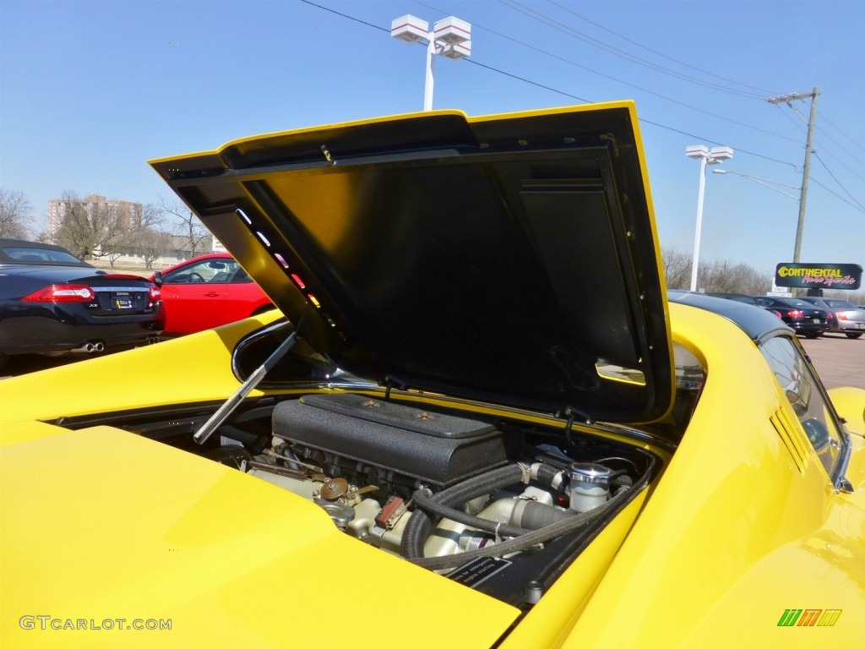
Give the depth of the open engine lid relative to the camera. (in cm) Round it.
approximately 152 cm

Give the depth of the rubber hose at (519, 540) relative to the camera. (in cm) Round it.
approximately 128 cm

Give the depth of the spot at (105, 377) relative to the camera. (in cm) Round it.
approximately 180 cm

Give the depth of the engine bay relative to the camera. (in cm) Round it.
approximately 149 cm

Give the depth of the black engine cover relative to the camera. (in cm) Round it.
approximately 157 cm

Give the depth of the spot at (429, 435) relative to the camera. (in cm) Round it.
approximately 156 cm

